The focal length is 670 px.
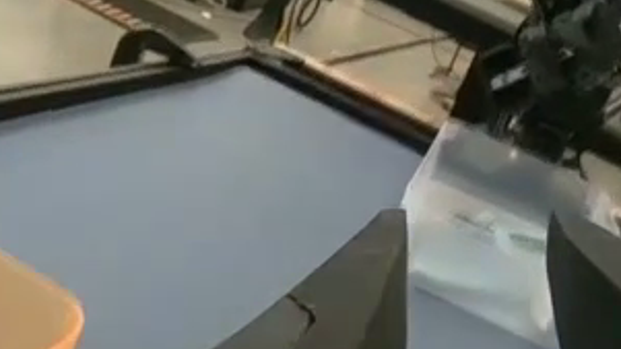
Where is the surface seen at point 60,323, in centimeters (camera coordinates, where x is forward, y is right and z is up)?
(28.4, -9.5, -5.7)

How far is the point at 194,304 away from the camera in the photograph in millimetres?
409

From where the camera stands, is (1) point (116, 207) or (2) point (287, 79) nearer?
(1) point (116, 207)

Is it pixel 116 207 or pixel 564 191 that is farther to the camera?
pixel 564 191

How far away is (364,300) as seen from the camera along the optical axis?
0.243ft

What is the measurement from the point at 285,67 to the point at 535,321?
1.578ft

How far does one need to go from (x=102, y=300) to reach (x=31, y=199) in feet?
0.33

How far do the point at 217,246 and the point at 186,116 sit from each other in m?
0.21

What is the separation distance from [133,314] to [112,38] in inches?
122.01

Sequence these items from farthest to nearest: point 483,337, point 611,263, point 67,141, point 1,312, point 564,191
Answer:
1. point 564,191
2. point 67,141
3. point 483,337
4. point 1,312
5. point 611,263

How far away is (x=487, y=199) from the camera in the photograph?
699 mm

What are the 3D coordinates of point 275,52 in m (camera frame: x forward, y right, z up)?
(0.875, -0.042, 0.159)

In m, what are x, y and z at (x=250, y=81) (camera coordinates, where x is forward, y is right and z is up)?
(0.783, -0.065, 0.108)

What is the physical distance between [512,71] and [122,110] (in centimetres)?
34.7

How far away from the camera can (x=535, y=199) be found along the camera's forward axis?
703mm

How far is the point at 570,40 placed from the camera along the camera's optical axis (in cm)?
51.9

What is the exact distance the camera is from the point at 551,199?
0.70m

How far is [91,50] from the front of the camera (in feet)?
9.97

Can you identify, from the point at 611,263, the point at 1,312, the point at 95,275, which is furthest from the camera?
the point at 95,275

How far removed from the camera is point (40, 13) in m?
3.22

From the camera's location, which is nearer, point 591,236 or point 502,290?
point 591,236

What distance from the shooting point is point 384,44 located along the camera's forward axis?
16.001ft

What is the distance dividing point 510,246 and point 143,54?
1.389 ft
